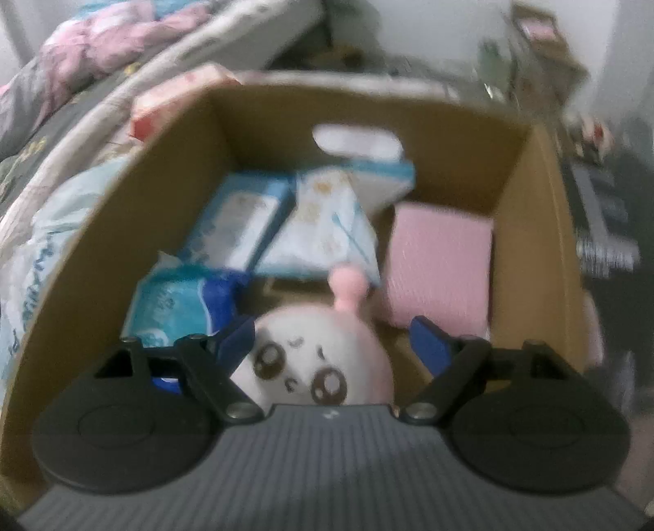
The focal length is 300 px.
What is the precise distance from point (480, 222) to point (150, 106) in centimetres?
47.4

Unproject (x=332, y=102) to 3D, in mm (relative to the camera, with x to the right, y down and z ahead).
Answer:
(0, -113, 214)

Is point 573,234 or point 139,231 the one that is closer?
point 573,234

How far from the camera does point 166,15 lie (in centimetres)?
82.0

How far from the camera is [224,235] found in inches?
10.04

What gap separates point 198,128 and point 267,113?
6.7 cm

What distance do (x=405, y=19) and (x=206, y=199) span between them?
169.9 cm

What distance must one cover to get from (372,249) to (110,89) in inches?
29.37

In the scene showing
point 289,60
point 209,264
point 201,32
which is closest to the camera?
point 209,264

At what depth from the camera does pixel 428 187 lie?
242 millimetres

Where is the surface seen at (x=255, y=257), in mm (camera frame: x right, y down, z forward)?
(-63, 6, 244)

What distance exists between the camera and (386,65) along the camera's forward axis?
1.448 m

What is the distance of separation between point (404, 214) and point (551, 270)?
0.126 meters

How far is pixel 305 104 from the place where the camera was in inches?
8.73

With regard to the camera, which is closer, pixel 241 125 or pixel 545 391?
pixel 545 391

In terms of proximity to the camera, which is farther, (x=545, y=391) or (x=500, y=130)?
(x=500, y=130)

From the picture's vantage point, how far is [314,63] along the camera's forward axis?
1.178m

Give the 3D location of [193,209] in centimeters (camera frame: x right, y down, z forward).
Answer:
(-13.0, -3.9, 26.3)

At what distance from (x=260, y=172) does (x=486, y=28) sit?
1.705m

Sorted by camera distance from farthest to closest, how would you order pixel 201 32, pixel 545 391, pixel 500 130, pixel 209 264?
pixel 201 32 → pixel 209 264 → pixel 500 130 → pixel 545 391

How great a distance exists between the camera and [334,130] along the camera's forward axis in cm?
23.4

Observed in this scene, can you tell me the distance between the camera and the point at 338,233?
8.30 inches

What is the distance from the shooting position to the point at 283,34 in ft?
3.298
